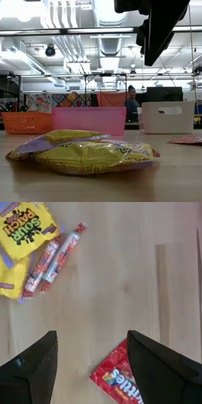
Q1. Break down the path from the hand to the red packet seen at (119, 377) into its three gripper-frame parts. Roughly is fine. Don't use digits.
A1. four centimetres right, then ten centimetres down, then nine centimetres forward

Q2. Where does the yellow packets seen at (14, 228) sit relative to the end effector, in its frame, along all three axes? Roughly is fine. Don't use digits.
A2. eight centimetres left, then six centimetres up, then thirteen centimetres forward

